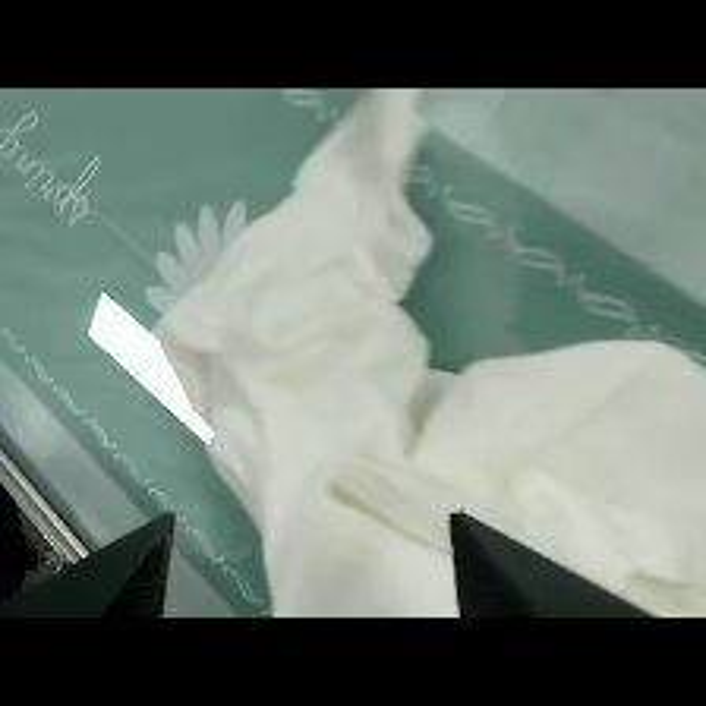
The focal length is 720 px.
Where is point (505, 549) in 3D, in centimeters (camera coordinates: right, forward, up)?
(4.6, 16.7, -3.6)

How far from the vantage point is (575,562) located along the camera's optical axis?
321mm

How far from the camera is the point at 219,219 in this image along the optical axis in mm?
449

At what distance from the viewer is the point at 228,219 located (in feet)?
1.462

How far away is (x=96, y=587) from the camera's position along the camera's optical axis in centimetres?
14.4

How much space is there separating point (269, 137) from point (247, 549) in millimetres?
251

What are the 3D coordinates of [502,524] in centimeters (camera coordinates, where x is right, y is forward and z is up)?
(9.0, 33.1, -6.1)

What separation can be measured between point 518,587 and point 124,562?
0.084 metres

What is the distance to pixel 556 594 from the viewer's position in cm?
14.2

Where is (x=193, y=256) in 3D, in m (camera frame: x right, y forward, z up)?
(-0.072, 0.461, 0.087)

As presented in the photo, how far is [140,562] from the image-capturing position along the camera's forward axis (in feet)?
0.533

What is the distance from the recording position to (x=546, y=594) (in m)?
0.142

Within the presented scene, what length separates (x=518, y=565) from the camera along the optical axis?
15.7 centimetres

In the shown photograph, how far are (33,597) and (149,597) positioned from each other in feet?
0.125

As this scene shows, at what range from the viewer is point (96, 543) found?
54.0cm
